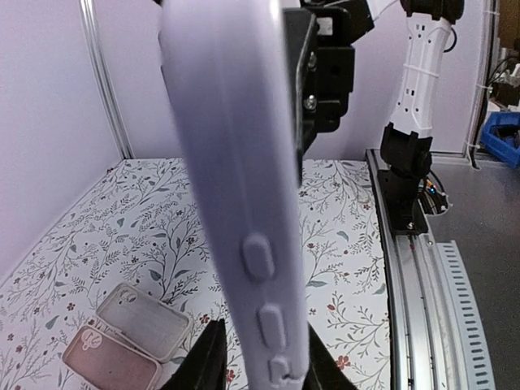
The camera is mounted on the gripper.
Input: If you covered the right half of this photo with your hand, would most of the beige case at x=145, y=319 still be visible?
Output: yes
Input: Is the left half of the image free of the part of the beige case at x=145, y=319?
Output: no
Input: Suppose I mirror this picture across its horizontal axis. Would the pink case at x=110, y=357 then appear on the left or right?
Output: left
